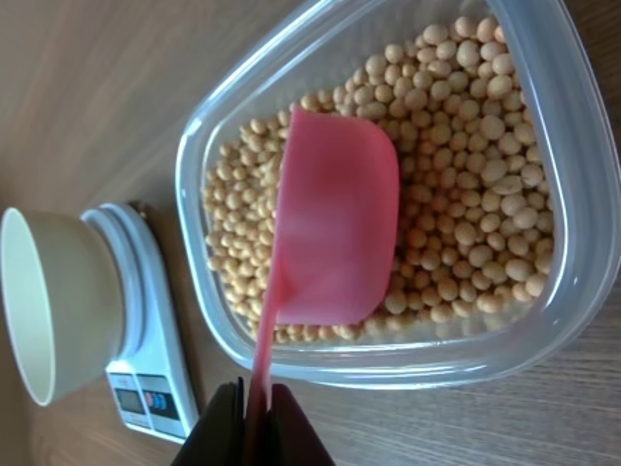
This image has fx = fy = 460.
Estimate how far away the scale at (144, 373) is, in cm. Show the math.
Real size ≈ 21.5 cm
Opposite edges: (107, 205), (162, 438)
Size in pixels = √((162 − 107)² + (438 − 205)²) = 239 px
Depth = focal length × real size / size in pixels = 460 × 21.5 / 239 = 41.4 cm
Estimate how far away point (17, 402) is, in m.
1.03
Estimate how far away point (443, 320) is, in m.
0.15
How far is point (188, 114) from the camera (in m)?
0.34
